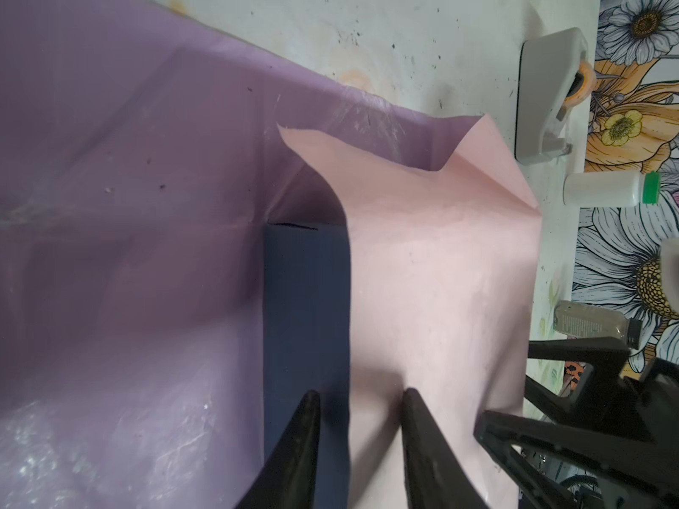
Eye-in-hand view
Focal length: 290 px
The camera is separated from the pink paper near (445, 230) by 0.103 meters.
Depth aside, aligning with the pink paper needs a move of 0.031 meters to the right and 0.046 meters up.
